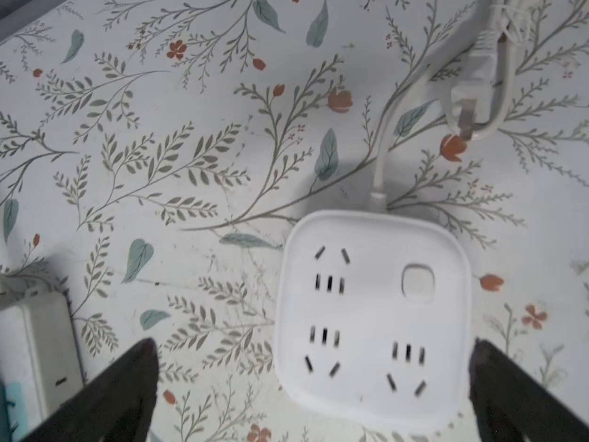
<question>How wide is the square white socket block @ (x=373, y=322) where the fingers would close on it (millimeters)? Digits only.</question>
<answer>97</answer>
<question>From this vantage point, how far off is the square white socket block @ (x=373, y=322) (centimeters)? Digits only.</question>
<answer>16.0</answer>
